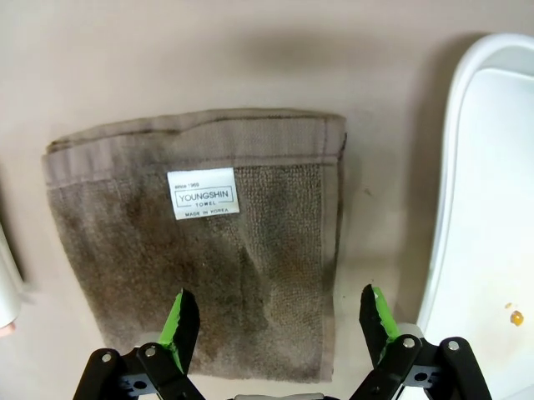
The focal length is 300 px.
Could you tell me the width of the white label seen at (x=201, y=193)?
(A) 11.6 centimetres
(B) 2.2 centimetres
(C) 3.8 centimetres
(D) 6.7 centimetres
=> B
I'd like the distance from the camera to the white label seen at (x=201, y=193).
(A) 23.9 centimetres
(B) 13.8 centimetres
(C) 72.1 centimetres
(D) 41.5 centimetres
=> B
